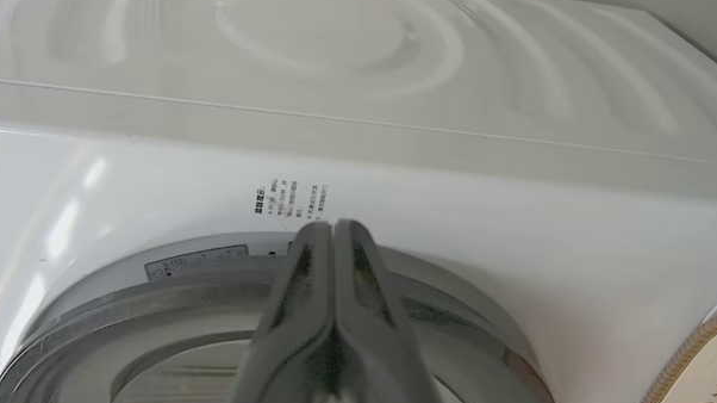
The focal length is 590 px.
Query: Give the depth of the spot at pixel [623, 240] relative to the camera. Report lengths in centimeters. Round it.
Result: 40
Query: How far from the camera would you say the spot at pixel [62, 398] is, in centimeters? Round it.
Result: 44
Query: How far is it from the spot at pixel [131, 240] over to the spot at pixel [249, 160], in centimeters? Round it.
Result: 10
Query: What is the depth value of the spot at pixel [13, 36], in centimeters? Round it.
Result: 39
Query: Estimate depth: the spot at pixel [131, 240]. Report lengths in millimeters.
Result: 371
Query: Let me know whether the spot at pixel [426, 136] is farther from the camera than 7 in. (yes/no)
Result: Yes.
